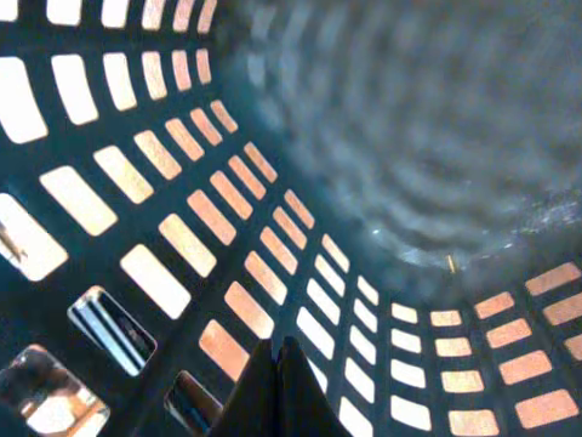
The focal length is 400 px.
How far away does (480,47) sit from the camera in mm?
206

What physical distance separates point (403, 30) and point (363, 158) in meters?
0.073

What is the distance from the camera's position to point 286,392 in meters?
0.067

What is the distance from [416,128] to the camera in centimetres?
23.2

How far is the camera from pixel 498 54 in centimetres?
20.6

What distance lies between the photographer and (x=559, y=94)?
20.6 cm

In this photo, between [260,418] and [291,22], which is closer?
[260,418]

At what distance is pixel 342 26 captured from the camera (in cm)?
21.4

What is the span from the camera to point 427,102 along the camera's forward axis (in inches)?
8.84

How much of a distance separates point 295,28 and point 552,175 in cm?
16.5

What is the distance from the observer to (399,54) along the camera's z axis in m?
0.215

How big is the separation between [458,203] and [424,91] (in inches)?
2.81

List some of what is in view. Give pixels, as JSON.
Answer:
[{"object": "dark mesh basket", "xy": [112, 171]}]

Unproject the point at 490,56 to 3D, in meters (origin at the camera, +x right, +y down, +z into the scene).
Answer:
(0.104, -0.085, 0.208)

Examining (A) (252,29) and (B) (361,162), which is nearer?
(A) (252,29)

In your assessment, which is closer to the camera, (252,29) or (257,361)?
(257,361)

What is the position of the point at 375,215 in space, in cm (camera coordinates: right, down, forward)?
(5.4, -0.2, 25.7)

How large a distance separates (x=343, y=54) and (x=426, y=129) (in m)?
0.064
